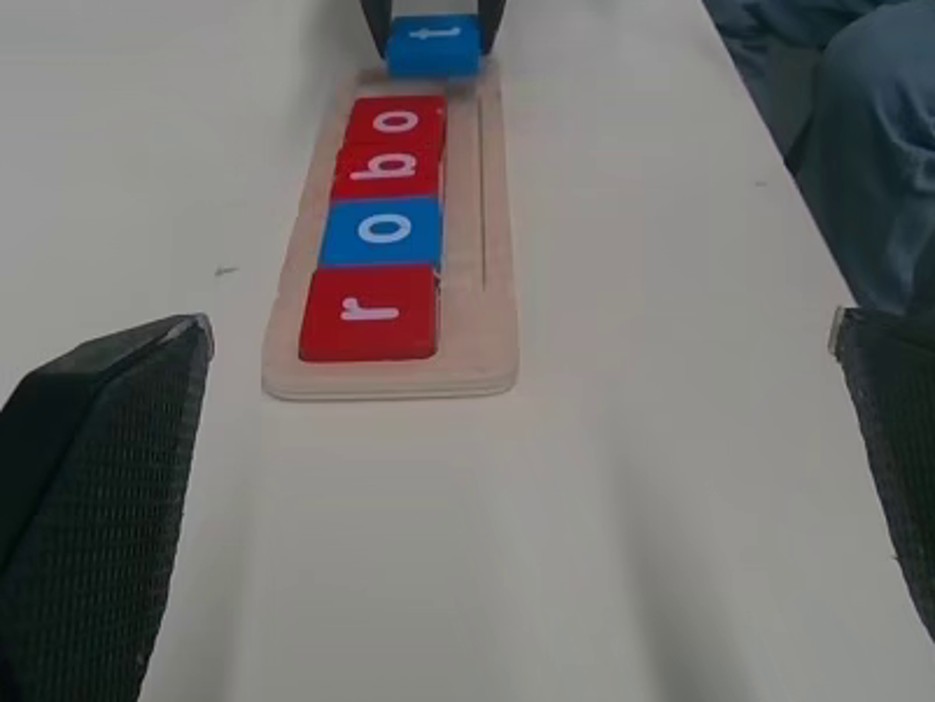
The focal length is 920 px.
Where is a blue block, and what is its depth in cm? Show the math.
Position in the image: (371, 232)
Edge pixels: (324, 234), (438, 231)
Size in pixels = √((438 - 324)² + (234 - 231)²) = 114 px
Actual size ≈ 3.2 cm
Depth = focal length × actual size / size in pixels = 920 × 3.2 / 114 = 25.8 cm
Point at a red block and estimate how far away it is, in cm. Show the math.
Position in the image: (367, 313)
Edge pixels: (306, 314), (437, 314)
Size in pixels = 437 - 306 = 131 px
Actual size ≈ 3.3 cm
Depth = focal length × actual size / size in pixels = 920 × 3.3 / 131 = 23.2 cm
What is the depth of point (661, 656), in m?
0.162
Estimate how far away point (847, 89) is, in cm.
88.2
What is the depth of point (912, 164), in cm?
85.6
